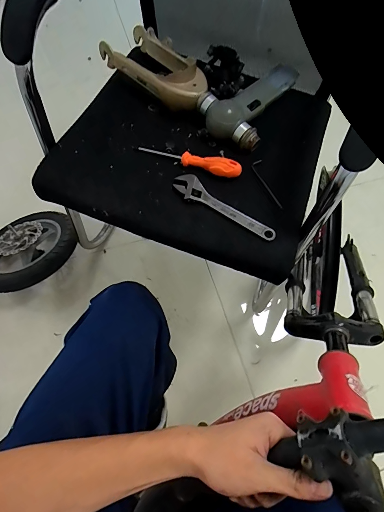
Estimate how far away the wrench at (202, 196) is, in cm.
51.1
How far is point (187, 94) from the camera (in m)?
0.59
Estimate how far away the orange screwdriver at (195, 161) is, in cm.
54.5
